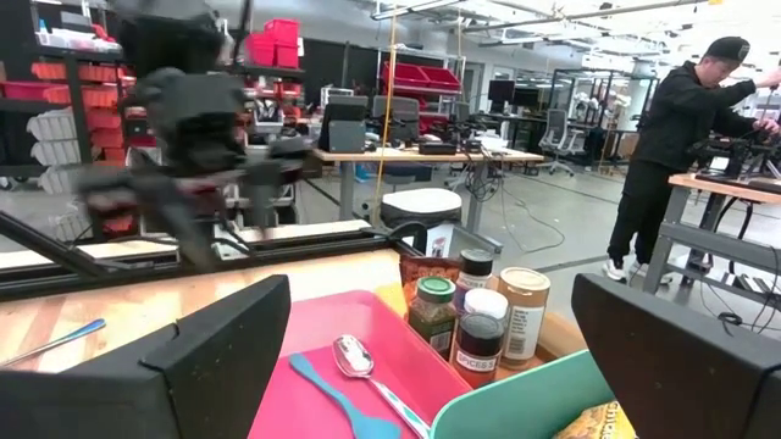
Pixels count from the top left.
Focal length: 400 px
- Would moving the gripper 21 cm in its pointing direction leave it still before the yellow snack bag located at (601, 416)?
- No.
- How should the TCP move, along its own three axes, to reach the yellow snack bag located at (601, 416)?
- 15.2 cm right / 19.5 cm down / 13.9 cm forward.
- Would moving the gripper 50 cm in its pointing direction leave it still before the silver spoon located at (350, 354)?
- No.
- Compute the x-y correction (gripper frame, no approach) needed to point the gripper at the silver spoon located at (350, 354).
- 6.0 cm left / 25.3 cm down.
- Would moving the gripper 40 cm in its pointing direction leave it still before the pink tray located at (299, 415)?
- No.
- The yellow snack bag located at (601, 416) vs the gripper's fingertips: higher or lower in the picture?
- Lower.
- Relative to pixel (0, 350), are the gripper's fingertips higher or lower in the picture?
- Higher.
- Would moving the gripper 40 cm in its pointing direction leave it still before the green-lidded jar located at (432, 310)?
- No.
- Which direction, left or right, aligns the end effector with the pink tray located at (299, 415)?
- Left.
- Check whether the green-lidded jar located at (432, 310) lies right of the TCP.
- Yes.
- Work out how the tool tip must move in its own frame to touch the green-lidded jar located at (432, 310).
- 3.3 cm right / 18.8 cm down / 27.9 cm forward.
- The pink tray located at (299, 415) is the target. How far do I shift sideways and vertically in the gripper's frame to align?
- 10.3 cm left / 26.1 cm down.
